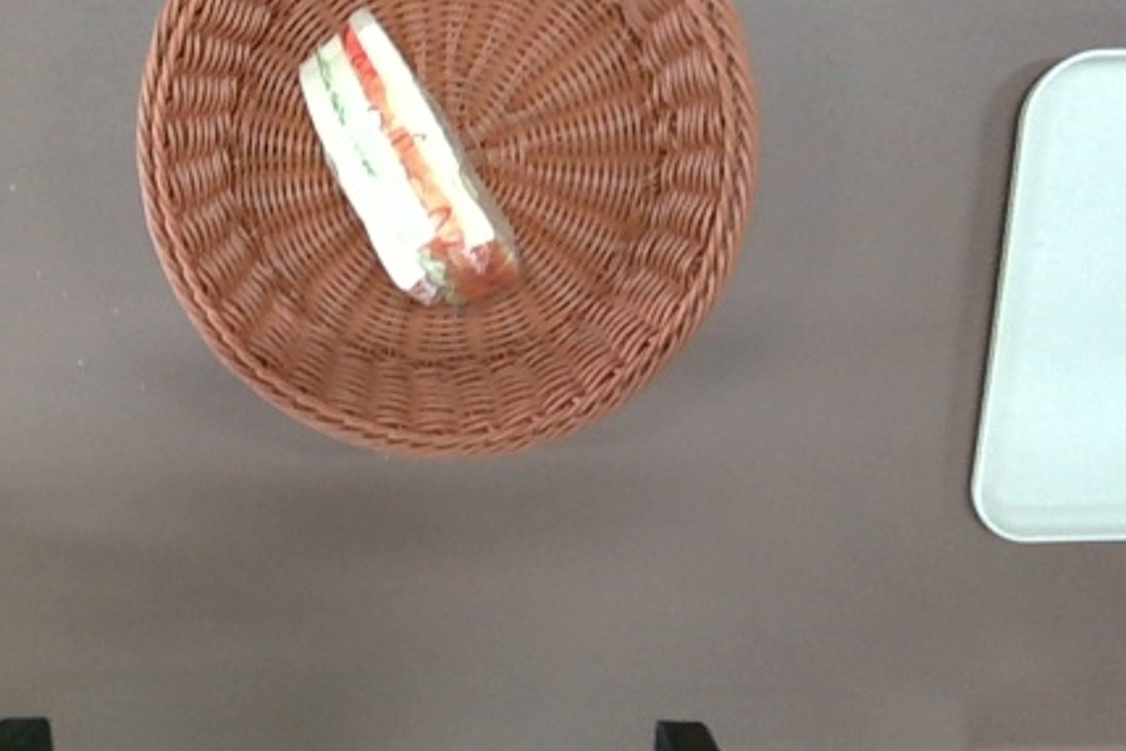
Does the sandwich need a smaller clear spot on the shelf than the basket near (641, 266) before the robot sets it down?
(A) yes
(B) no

(A) yes

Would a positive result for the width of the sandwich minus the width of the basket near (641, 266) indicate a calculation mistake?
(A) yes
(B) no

(A) yes

